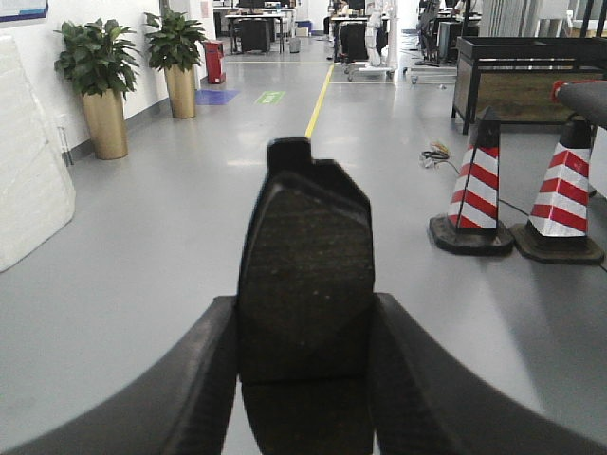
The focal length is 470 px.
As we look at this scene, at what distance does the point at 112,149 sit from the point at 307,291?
3779 millimetres

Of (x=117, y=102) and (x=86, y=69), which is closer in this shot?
(x=86, y=69)

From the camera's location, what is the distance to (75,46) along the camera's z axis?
319.7cm

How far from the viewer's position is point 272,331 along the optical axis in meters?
0.123

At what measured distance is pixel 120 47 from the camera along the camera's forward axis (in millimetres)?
3438

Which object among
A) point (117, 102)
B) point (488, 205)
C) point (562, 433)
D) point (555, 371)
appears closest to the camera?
point (562, 433)

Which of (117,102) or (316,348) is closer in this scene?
(316,348)

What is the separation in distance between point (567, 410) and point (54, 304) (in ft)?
6.103

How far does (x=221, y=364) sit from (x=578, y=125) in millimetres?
2293

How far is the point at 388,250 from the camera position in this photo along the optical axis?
2260 millimetres

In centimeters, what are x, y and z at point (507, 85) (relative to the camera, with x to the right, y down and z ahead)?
(167.0, -103.5, 383.2)

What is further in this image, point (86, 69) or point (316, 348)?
point (86, 69)

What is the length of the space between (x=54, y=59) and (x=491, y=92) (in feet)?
10.866

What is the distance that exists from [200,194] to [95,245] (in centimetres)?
73.6

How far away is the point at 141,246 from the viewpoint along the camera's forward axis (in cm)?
232.3

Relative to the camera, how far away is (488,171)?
2.146m

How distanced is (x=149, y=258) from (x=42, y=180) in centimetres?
71.7

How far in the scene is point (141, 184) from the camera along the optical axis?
309.5 centimetres

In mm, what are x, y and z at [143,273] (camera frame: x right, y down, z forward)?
(-707, 271, 2097)

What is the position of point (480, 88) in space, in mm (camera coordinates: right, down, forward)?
(1459, -1021, 3863)

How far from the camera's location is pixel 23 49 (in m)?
2.942

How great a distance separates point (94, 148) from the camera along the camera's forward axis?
359.9 cm

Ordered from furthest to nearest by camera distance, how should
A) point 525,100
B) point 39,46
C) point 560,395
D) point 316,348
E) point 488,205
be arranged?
point 525,100
point 39,46
point 488,205
point 560,395
point 316,348
